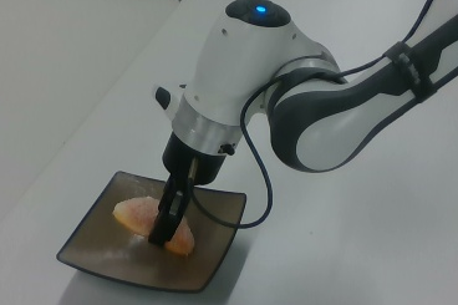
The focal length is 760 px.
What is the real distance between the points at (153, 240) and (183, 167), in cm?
13.5
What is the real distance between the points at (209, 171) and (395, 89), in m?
0.251
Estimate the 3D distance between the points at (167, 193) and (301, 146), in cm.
23.2
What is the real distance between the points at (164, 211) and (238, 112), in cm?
15.7
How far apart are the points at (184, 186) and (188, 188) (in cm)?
0.6
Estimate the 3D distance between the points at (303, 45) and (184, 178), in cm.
21.6
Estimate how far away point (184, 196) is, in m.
0.947
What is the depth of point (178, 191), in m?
0.948
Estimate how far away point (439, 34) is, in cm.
76.1
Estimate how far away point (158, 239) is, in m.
1.009
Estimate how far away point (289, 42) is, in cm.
84.0
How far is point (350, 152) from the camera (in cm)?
80.9
